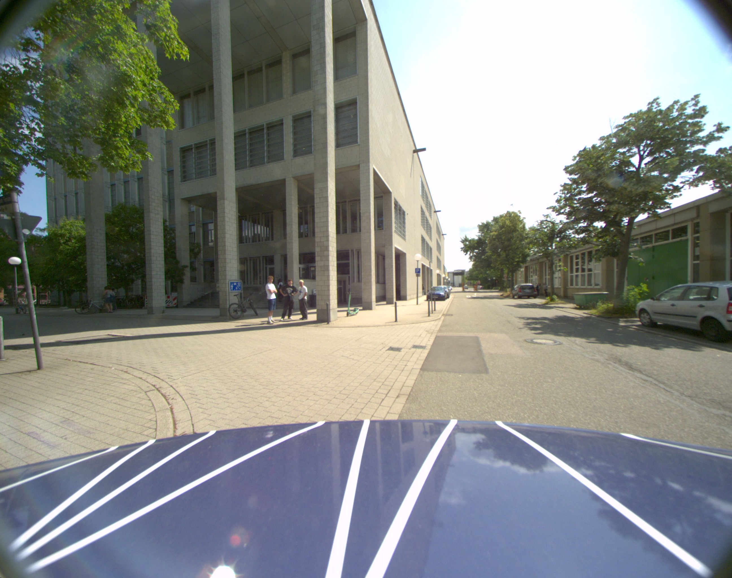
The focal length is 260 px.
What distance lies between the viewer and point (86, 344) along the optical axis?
23.2 ft

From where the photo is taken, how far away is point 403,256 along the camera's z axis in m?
25.8

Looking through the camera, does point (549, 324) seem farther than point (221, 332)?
Yes

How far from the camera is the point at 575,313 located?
13.4 meters

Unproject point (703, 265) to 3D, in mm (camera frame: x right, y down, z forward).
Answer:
(13886, -1072, 10629)

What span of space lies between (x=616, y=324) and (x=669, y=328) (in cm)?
229

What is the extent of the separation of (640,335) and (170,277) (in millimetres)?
27162

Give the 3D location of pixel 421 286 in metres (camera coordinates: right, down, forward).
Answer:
(7.59, -0.79, 36.14)

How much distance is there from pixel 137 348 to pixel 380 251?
865 inches

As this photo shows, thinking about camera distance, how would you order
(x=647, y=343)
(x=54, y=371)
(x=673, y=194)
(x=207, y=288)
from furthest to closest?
(x=207, y=288) > (x=673, y=194) > (x=647, y=343) > (x=54, y=371)

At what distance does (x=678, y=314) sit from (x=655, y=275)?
9.78 meters

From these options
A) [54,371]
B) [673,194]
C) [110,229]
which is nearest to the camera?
[54,371]

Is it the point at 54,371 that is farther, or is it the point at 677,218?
the point at 677,218

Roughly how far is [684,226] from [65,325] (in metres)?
28.5

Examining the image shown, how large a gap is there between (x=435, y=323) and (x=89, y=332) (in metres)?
13.3

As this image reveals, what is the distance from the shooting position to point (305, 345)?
23.5ft

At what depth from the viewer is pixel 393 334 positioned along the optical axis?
8884 mm

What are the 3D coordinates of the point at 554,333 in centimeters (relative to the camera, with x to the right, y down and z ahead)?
(606, 136, 835)

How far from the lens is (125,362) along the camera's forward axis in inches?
211

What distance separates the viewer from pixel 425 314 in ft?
46.5

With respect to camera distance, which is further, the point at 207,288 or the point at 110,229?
the point at 207,288

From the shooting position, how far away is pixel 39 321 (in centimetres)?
1351

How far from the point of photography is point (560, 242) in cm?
1877
